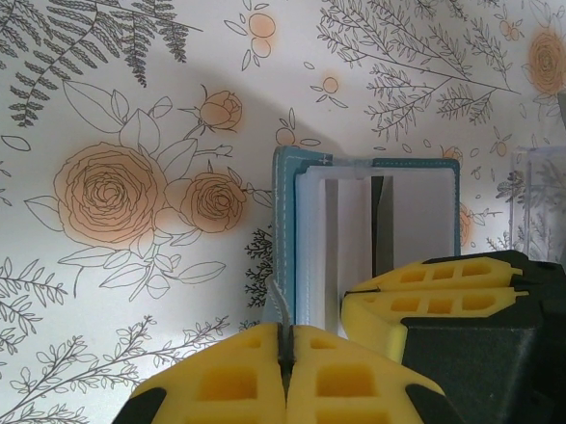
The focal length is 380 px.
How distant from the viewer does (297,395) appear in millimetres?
61

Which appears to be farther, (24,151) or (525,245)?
(525,245)

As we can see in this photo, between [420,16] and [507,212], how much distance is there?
0.446 ft

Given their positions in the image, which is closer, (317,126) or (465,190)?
(317,126)

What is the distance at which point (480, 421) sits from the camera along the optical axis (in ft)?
0.383

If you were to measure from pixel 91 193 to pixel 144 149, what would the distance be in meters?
0.026

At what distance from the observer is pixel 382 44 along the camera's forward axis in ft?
0.650

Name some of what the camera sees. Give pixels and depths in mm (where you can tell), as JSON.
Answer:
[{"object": "card", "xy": [419, 215], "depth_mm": 197}, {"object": "clear plastic tray", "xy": [546, 197]}]

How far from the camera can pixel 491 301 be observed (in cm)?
12.2

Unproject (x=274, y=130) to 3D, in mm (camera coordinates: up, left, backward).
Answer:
(38, 4, -173)

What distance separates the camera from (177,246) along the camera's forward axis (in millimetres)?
157

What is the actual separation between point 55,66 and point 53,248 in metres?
0.067

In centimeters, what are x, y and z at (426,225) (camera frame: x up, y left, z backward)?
(-0.7, -7.6, -19.8)

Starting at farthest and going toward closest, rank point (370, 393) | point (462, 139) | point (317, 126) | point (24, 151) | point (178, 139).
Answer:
point (462, 139), point (317, 126), point (178, 139), point (24, 151), point (370, 393)

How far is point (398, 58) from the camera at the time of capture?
20.3 cm

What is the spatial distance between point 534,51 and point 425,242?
0.546 ft

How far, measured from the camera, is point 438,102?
0.217m

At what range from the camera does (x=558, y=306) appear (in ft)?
0.355
